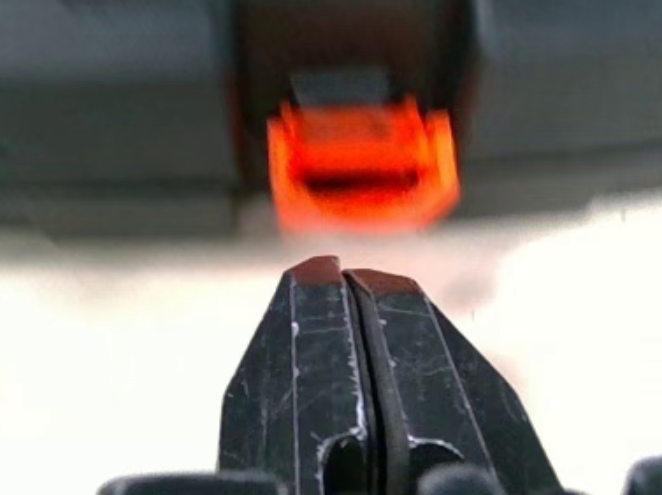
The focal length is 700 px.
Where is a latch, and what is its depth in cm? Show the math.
Position in the image: (364, 165)
Endpoints: (268, 173), (456, 162)
Size in pixels = √((456 − 268)² + (173 − 162)²) = 188 px
Physical size ≈ 3.1 cm
Distance from the camera = focal length × physical size ÷ size in pixels = 700 × 3.1 ÷ 188 = 11.5 cm
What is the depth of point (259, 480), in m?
0.052
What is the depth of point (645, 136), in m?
0.127
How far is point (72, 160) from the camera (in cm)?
11.9
